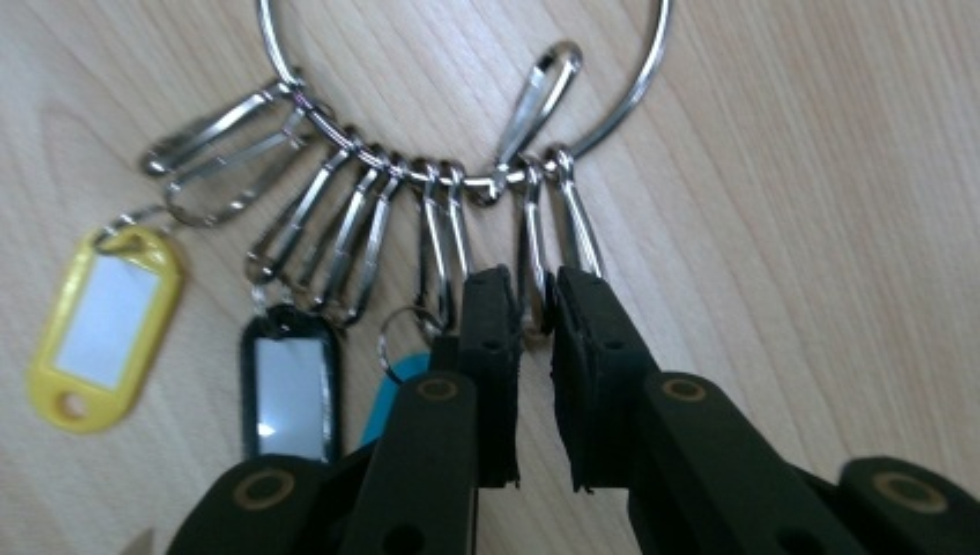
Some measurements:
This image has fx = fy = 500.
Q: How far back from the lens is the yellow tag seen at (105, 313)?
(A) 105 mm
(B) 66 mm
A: (A) 105 mm
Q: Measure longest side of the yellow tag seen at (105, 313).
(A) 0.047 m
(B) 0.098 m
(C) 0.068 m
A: (A) 0.047 m
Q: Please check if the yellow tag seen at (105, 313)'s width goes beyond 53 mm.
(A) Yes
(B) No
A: (B) No
